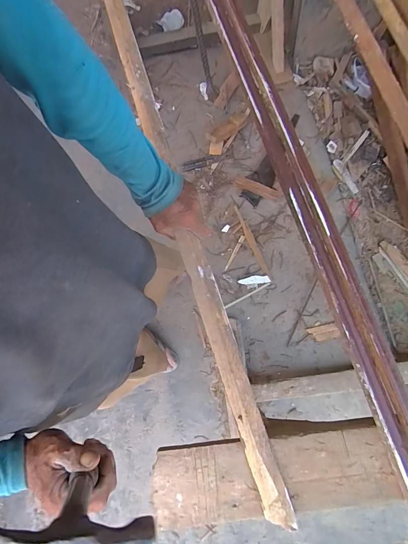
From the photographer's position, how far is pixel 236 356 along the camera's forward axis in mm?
494

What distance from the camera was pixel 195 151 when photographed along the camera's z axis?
4.711ft

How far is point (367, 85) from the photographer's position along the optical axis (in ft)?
4.83

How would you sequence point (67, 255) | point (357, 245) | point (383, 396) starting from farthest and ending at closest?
point (357, 245)
point (383, 396)
point (67, 255)

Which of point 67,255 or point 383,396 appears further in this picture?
point 383,396

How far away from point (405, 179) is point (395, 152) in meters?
0.14

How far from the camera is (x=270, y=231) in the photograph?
1336mm

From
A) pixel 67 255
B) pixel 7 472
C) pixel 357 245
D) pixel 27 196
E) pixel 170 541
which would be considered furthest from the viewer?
pixel 357 245

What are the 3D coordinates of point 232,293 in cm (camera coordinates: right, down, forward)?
(11.9, 9.0, 127.4)

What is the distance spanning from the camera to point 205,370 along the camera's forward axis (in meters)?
1.22

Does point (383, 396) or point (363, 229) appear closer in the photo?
point (383, 396)

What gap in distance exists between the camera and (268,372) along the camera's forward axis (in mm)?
1207

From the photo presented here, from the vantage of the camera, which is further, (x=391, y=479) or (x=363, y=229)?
(x=363, y=229)

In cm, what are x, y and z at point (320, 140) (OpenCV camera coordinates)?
(53.7, -60.7, 143.9)

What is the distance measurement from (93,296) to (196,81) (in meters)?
1.47

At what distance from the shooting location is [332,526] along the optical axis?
1107 millimetres

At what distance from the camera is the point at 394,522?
1.10 metres

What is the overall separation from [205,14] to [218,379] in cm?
165.9

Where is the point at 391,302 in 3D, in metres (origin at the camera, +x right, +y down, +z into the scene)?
(0.777, 0.127, 1.291)

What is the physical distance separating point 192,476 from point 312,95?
166.5 cm

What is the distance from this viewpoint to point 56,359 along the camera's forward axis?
327mm

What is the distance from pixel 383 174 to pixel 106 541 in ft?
5.41

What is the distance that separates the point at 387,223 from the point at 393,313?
397 millimetres
